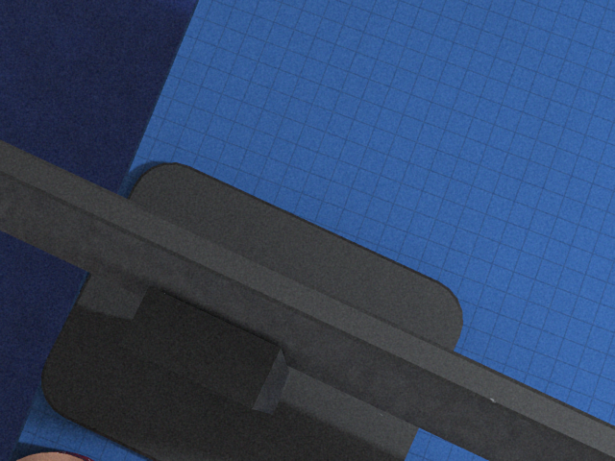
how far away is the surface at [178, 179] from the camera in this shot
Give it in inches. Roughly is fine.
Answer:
29 in
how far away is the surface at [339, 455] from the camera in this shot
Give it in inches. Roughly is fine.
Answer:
28 in
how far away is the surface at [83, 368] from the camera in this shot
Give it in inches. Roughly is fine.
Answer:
28 in
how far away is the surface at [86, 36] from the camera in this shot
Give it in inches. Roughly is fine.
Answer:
64 in
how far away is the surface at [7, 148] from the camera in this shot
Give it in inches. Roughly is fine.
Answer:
12 in
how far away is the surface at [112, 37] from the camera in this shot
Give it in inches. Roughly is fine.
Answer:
64 in
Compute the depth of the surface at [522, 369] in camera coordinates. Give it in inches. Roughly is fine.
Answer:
28 in
